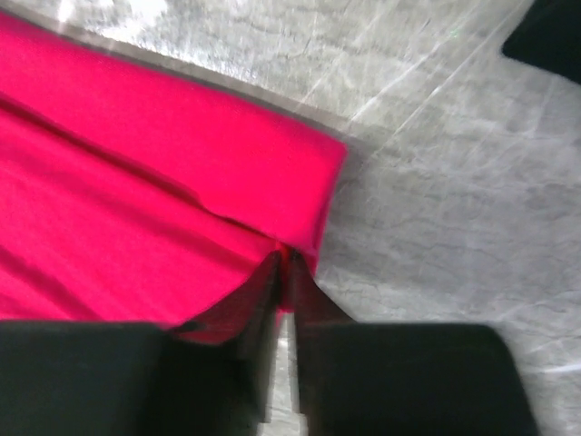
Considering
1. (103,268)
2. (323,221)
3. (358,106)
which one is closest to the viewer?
(358,106)

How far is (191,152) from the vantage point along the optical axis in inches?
5.66

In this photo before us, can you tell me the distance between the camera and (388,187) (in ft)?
0.430

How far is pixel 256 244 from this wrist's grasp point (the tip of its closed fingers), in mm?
18

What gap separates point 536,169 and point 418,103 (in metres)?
0.044

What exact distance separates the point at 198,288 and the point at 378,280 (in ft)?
0.302

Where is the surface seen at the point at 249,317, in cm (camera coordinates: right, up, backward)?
(-1.1, -2.3, -8.1)

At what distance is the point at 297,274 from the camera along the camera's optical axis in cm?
11.6

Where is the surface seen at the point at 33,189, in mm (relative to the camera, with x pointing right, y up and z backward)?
(-135, 14, -180)

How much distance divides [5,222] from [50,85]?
10.3 centimetres

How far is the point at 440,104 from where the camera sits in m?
0.112

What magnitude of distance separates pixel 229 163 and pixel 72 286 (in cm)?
15.0

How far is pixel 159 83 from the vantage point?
0.130m

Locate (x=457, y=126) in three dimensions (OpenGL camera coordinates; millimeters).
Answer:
(52, 29, -114)

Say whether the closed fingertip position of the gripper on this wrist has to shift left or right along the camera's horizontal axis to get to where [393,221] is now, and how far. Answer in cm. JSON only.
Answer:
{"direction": "right", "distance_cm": 4.2}

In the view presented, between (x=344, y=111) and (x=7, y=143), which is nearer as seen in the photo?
(x=344, y=111)

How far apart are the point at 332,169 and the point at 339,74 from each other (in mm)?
32

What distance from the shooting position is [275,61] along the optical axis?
0.117 metres

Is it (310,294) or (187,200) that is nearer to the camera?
(310,294)

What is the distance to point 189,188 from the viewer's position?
0.506 ft

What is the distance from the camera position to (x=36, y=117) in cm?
15.5

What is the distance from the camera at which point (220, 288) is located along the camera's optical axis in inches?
7.07

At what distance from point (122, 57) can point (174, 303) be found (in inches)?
4.99

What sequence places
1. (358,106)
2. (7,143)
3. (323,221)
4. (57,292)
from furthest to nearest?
(57,292) > (7,143) > (323,221) > (358,106)

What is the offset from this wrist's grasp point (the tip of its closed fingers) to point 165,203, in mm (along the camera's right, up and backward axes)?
(-55, 24, -13)

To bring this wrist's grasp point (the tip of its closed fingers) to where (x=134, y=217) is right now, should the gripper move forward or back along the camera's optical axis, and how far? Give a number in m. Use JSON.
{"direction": "forward", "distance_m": 0.022}
